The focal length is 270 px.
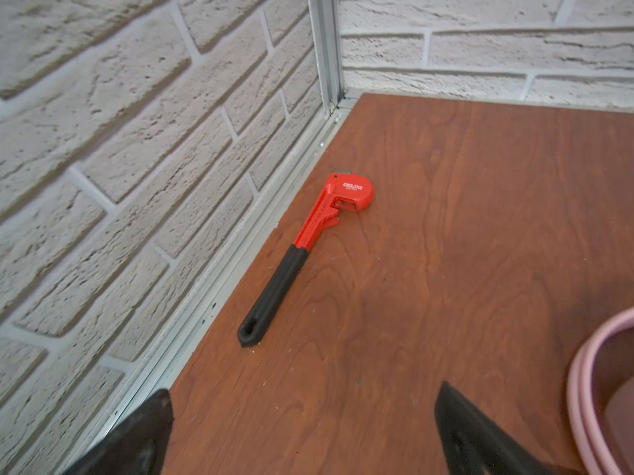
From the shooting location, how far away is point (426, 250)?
0.920ft

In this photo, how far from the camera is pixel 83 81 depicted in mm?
196

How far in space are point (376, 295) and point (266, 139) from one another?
27.4cm

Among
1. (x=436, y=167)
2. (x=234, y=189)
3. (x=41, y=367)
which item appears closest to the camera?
(x=41, y=367)

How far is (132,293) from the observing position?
27.7cm

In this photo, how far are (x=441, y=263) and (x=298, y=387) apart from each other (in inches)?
6.88

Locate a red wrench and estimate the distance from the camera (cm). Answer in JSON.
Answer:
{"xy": [327, 214], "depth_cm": 30.8}

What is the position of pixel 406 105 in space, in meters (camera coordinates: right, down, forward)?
(0.136, -0.189, 0.423)

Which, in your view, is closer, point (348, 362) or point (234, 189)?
point (348, 362)

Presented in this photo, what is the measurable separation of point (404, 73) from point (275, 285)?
0.398 metres

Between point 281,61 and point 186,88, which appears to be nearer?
point 186,88

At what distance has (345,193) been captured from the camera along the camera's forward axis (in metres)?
0.318

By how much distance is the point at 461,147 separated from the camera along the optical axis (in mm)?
353

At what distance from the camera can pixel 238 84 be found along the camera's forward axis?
32.9 cm

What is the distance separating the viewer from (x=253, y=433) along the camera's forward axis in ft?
0.704

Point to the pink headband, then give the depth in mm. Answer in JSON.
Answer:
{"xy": [590, 361], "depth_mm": 190}

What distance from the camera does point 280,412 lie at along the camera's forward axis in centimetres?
22.0

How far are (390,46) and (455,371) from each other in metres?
0.443

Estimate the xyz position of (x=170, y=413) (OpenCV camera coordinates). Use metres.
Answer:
(-0.046, 0.052, 0.080)
